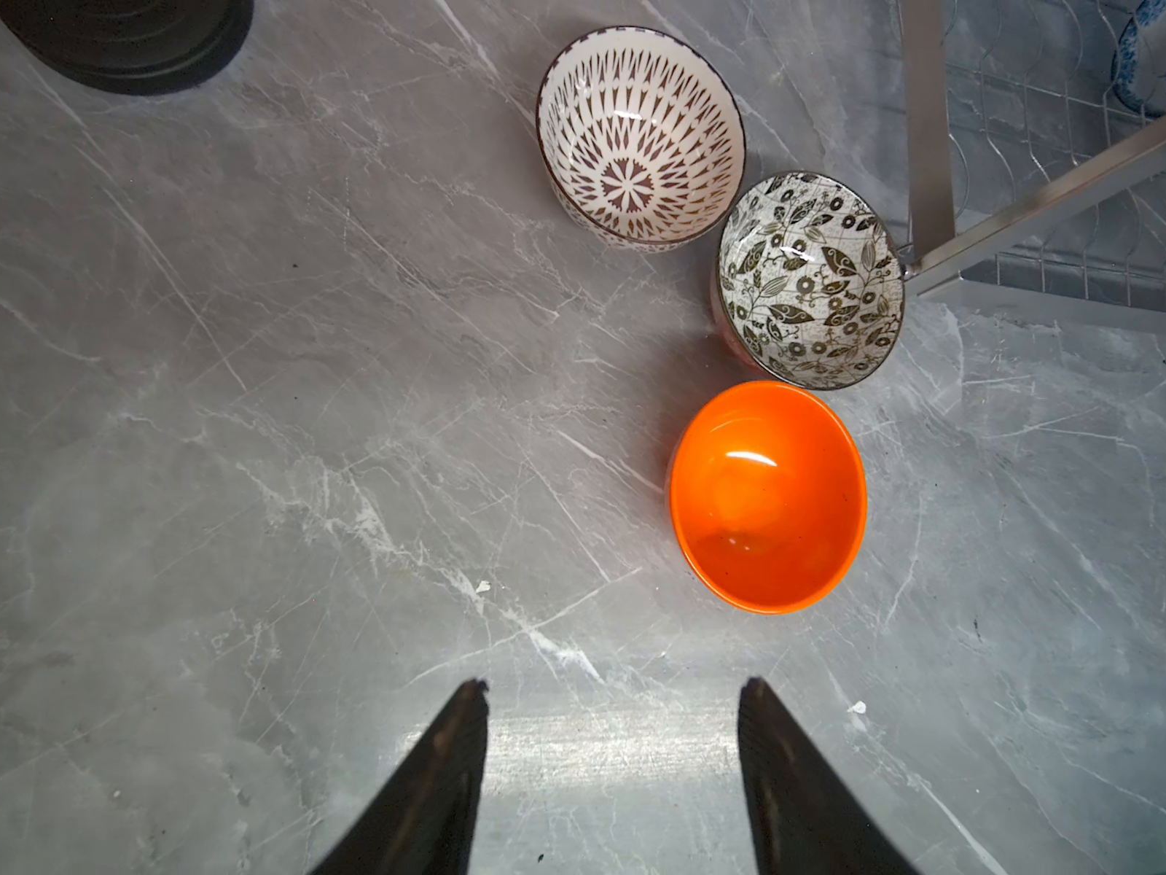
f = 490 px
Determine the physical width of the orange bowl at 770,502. Approx. 10.5 centimeters.
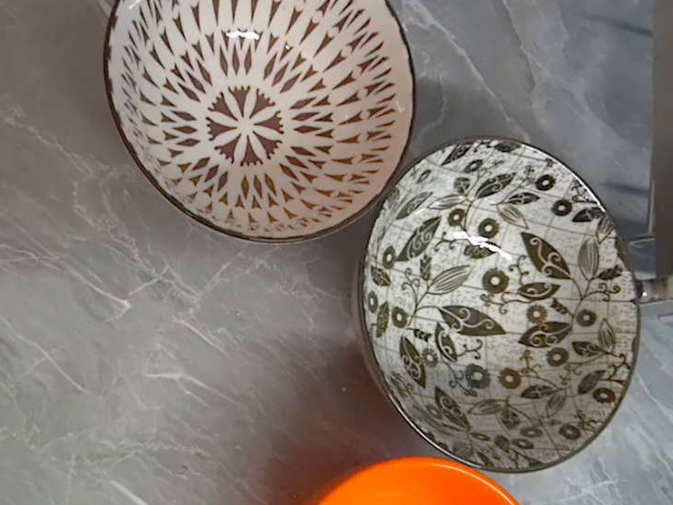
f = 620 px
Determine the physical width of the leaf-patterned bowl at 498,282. Approx. 10.8 centimeters.
